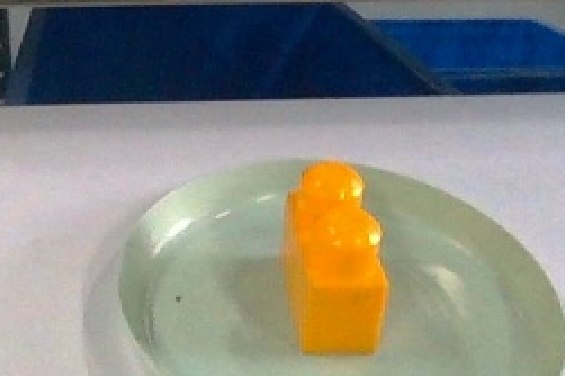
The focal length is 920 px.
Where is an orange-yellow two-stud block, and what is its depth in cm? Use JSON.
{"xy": [336, 282], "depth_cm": 34.3}
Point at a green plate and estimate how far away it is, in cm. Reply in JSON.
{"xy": [467, 365], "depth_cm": 35.7}
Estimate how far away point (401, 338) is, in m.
0.370
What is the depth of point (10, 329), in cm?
37.4
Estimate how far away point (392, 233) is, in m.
0.428
